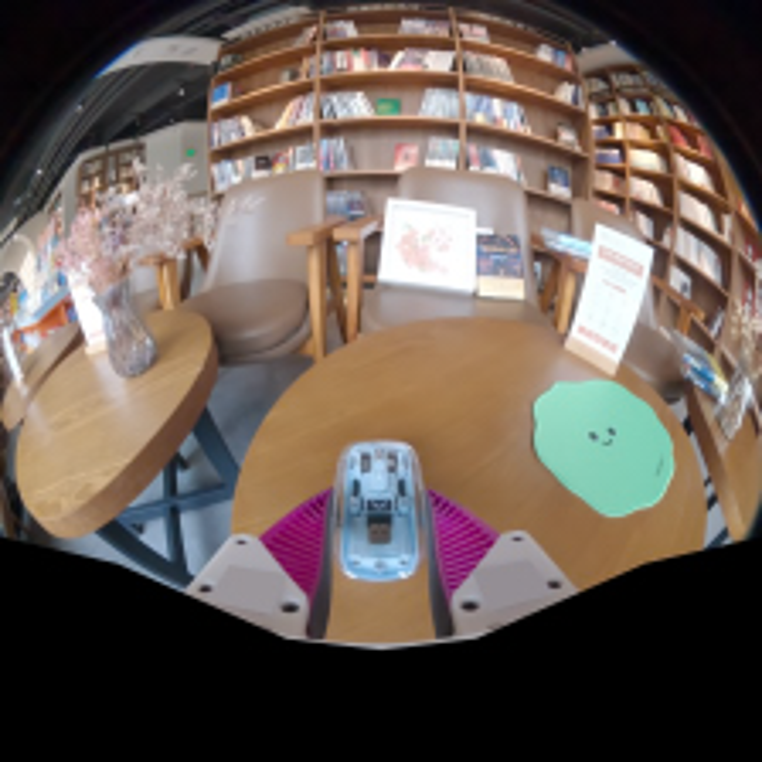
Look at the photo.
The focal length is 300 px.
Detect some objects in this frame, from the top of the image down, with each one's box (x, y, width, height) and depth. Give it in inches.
- brown leather chair: [357, 167, 191, 166], 32.6 in
- dark book: [548, 167, 24, 30], 54.4 in
- brown leather chair: [180, 170, 160, 194], 34.1 in
- white sign card: [378, 197, 98, 96], 33.5 in
- white sign card: [565, 225, 88, 149], 14.1 in
- dark book: [476, 235, 48, 64], 32.6 in
- green mouse pad: [534, 381, 140, 136], 10.7 in

